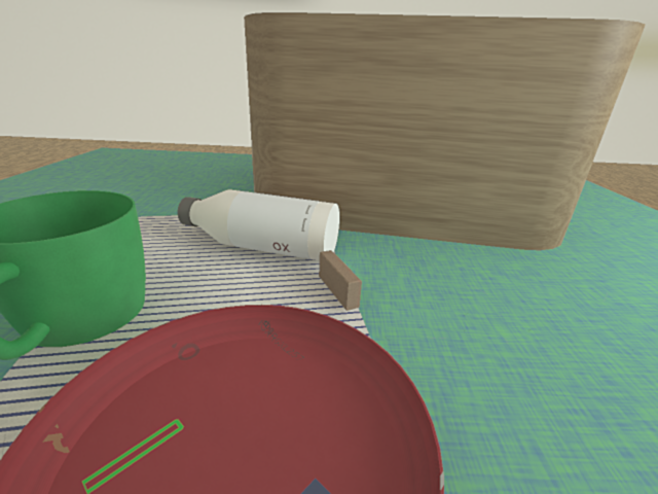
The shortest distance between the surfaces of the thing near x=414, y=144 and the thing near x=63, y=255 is 16.7 cm.
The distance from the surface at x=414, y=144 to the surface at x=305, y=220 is 14.1 cm.
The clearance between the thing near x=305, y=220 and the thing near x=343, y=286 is 0.6 cm.
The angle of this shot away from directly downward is 63°.
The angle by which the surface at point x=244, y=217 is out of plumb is 29°.
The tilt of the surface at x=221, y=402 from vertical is 90°.
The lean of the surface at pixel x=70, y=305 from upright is 6°.
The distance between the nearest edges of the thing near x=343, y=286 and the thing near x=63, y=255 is 13.6 cm.
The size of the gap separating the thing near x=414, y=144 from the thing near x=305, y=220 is 3.7 cm.
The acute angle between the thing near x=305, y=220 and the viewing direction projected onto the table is 76°.
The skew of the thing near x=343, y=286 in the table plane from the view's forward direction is 26°.
